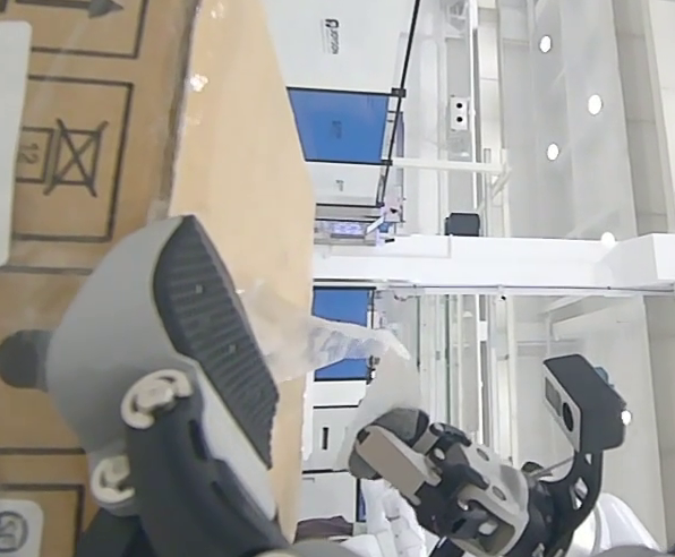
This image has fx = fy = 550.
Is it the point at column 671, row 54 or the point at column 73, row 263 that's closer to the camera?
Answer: point at column 73, row 263
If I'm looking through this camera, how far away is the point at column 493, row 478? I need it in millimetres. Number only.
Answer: 326
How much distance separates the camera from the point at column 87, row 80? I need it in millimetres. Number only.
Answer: 162
